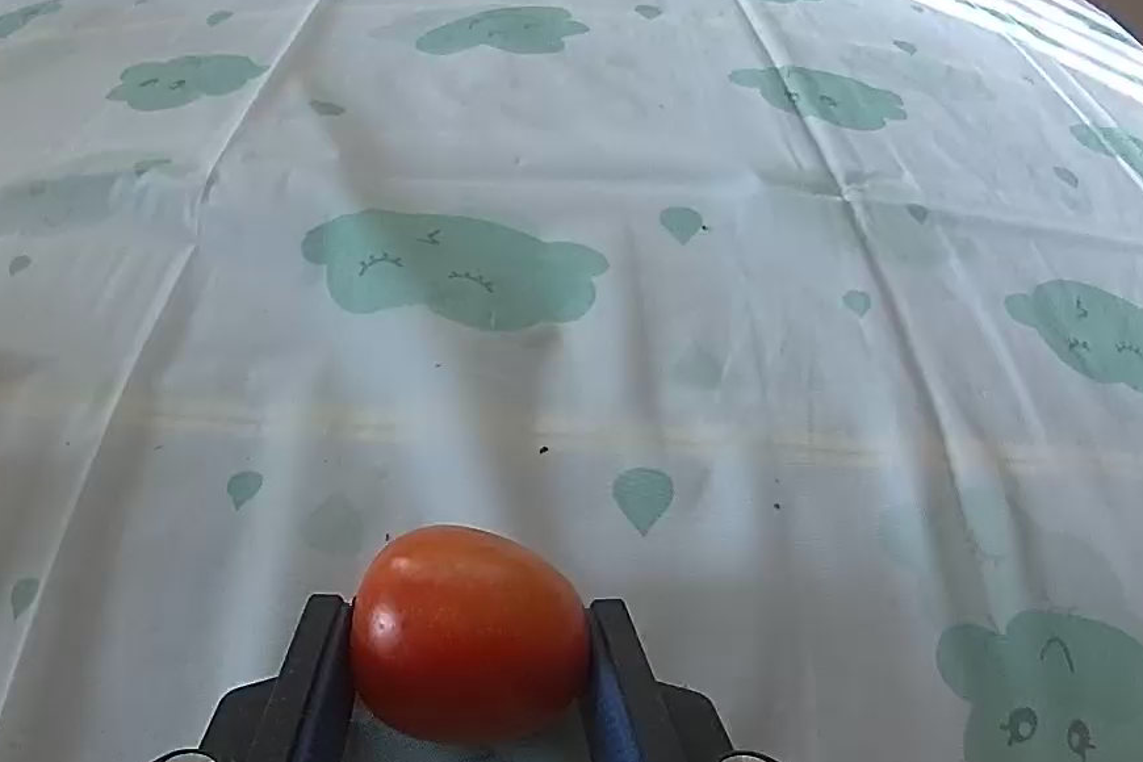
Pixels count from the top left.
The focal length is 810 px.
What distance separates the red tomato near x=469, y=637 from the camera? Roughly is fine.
10 cm
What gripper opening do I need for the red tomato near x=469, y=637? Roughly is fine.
3 cm
